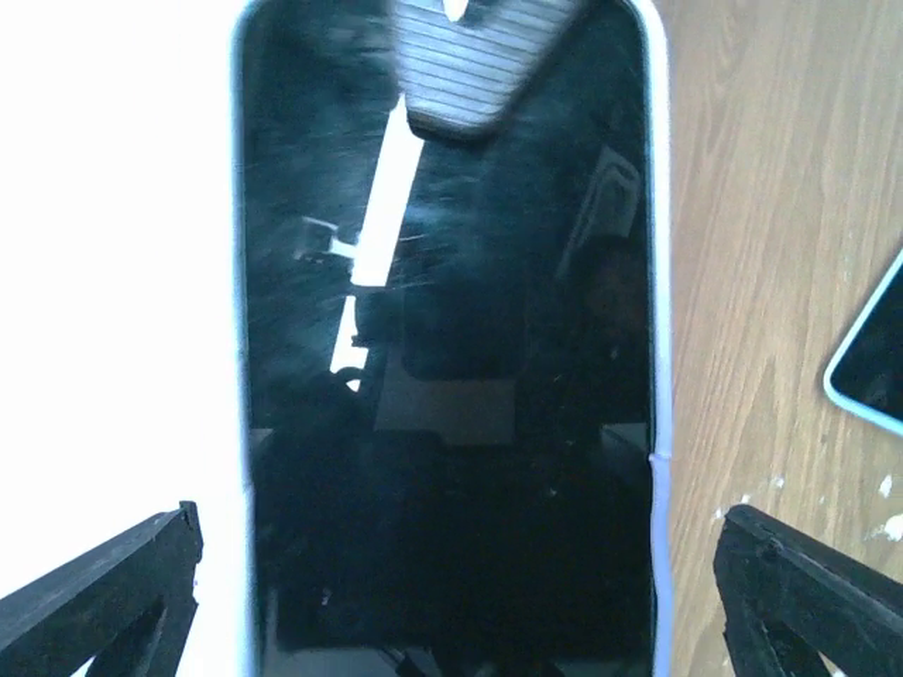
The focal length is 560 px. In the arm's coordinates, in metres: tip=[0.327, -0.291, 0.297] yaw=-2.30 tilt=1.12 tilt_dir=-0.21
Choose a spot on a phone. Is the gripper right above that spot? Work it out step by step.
Phone: pixel (864, 377)
Where the gripper would land: (453, 542)
Error right in the image ≈ 0.032 m
Error up in the image ≈ 0.098 m
Image right, in the arm's axes = (cos(yaw), sin(yaw)) = (cos(-2.30), sin(-2.30)) = (-0.666, -0.746)
Image up, in the arm's axes = (-sin(yaw), cos(yaw)) = (0.746, -0.666)
Move = error right · image right + error up · image up = 0.032 · (-0.666, -0.746) + 0.098 · (0.746, -0.666) = (0.052, -0.089) m
Target = tip + move = (0.327, -0.291) + (0.052, -0.089) = (0.379, -0.380) m
Length of the move = √(0.052² + (-0.089)²) = 0.103 m
Lined up (within 0.02 m)? 0.103 ≥ 0.02, so no
